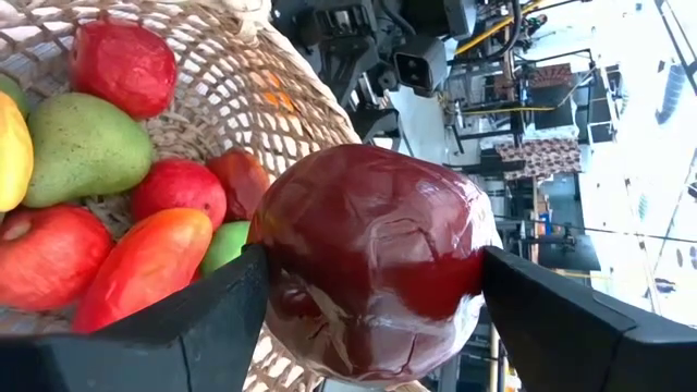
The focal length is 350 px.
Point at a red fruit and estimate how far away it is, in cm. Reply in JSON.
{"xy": [54, 237], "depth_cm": 22.9}
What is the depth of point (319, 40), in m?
0.353
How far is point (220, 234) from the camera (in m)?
0.342
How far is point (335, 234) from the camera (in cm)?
9.2
